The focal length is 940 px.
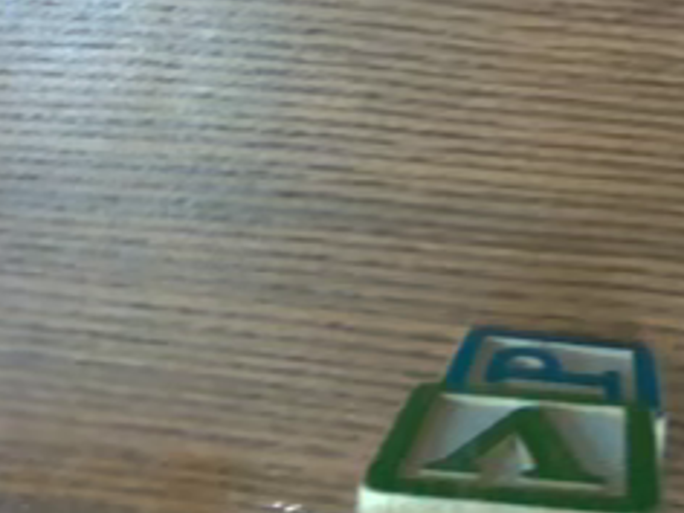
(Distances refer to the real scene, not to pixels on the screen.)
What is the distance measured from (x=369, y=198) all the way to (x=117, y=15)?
1.88 inches

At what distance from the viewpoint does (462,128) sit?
5.55 inches

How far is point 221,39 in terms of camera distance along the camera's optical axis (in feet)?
0.49

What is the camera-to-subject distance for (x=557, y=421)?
0.11m

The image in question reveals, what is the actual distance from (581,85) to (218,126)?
56 mm

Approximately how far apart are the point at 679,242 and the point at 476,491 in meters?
0.06

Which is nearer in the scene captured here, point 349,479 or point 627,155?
point 627,155

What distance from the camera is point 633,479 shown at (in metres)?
0.09

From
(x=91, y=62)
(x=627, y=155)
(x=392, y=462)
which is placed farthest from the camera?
(x=91, y=62)

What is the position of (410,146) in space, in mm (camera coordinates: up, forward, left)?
(17, 144, -11)

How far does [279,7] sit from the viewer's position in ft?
0.48

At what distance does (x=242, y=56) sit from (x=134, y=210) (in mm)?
31

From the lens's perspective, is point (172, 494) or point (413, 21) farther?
point (172, 494)

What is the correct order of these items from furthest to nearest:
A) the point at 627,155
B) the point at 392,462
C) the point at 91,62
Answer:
the point at 91,62 → the point at 627,155 → the point at 392,462

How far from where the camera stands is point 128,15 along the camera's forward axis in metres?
0.15

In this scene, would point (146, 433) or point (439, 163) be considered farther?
point (146, 433)

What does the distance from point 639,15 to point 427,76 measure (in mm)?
33

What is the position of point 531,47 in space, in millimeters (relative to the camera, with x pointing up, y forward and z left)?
(31, 135, -28)

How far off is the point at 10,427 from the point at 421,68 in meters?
0.10

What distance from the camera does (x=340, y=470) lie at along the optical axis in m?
0.16

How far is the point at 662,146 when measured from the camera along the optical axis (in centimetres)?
13.3

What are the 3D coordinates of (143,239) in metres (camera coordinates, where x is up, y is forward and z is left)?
(0.003, 0.160, 0.031)

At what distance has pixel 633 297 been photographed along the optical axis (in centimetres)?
13.9
